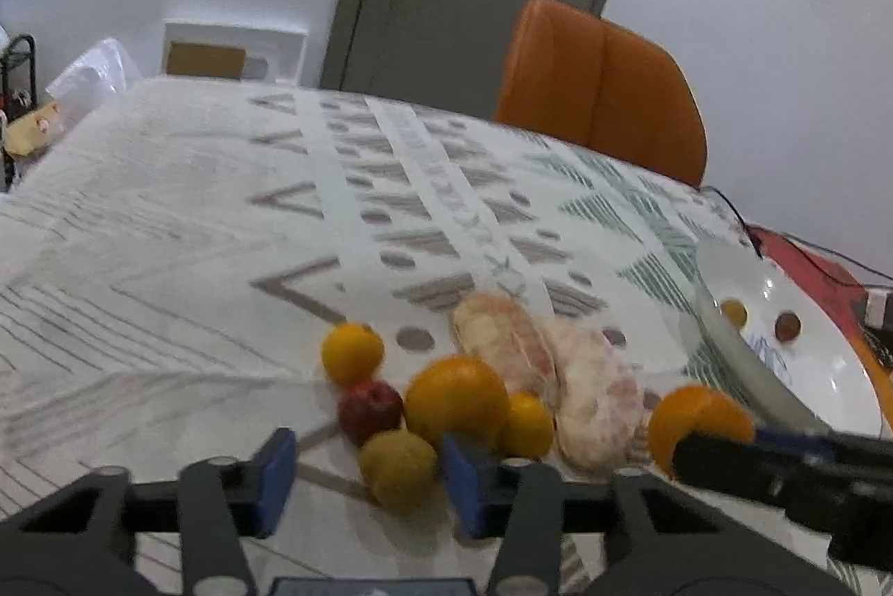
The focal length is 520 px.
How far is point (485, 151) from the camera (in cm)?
42.6
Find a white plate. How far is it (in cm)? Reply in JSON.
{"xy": [813, 387], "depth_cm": 29.0}
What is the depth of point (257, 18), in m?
1.38
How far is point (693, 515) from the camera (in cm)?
7.4
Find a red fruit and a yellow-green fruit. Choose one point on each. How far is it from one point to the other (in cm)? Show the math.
Red fruit: pixel (371, 406), depth ≈ 17.8 cm
Yellow-green fruit: pixel (398, 462), depth ≈ 15.9 cm
Gap across the image ≈ 1.7 cm
Depth gap = 17.8 - 15.9 = 1.9 cm
Distance = √(gap across the image² + depth gap²) = √(1.7² + 1.9²) = 2.5 cm
